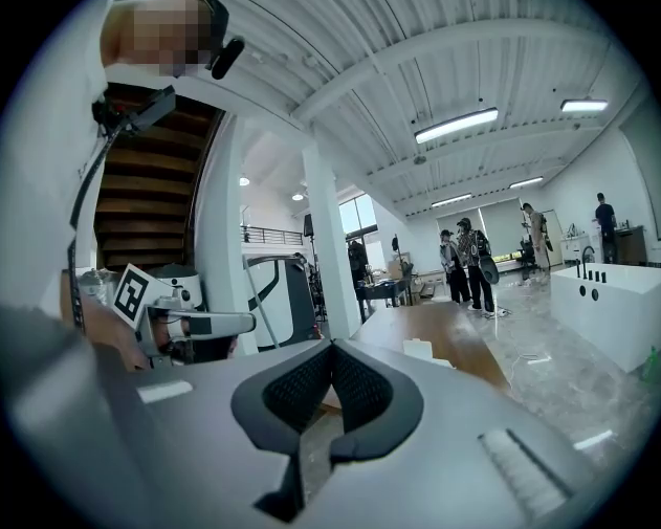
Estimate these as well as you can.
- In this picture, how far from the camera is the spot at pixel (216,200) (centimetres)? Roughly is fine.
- 114 centimetres
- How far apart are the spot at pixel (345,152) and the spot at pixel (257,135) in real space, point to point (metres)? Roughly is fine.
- 3.10 metres
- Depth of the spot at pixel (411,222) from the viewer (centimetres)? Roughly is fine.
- 565 centimetres
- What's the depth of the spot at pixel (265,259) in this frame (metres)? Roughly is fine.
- 1.44 metres
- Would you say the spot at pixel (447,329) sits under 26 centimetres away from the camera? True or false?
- false
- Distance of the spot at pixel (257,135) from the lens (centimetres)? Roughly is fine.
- 338 centimetres
